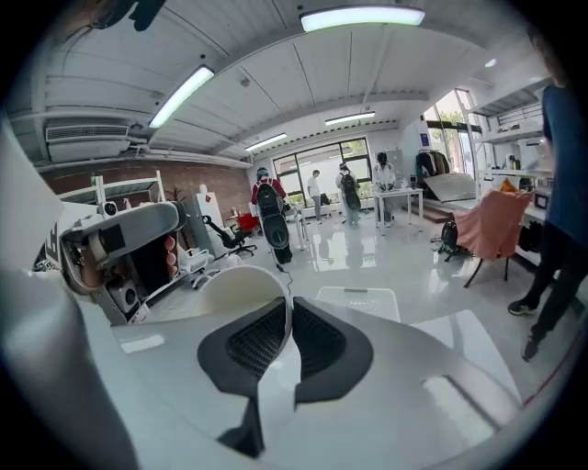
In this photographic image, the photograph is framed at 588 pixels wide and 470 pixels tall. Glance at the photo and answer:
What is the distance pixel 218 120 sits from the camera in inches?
87.41

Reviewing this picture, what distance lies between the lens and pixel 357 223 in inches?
133.97

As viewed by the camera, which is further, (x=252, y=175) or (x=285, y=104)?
(x=252, y=175)

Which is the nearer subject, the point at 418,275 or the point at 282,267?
the point at 418,275

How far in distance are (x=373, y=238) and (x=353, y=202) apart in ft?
3.791

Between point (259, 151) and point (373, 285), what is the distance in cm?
545.1

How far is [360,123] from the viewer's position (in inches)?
141.66

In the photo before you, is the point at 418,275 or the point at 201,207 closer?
the point at 418,275

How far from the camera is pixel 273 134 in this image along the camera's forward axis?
3.662 m

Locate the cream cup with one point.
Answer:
[233, 288]

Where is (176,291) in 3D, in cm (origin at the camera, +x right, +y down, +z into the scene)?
(-191.3, 102.1, 179.8)

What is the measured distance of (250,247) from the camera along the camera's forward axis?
310.6cm

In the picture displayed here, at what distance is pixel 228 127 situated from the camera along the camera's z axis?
8.528ft

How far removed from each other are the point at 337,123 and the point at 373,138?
1.432 metres

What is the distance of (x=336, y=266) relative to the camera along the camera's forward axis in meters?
1.807

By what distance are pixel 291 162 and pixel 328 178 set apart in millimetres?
1548

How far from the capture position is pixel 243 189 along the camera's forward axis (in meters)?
5.084

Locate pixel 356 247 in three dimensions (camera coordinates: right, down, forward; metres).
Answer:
(1.058, 0.291, 2.191)
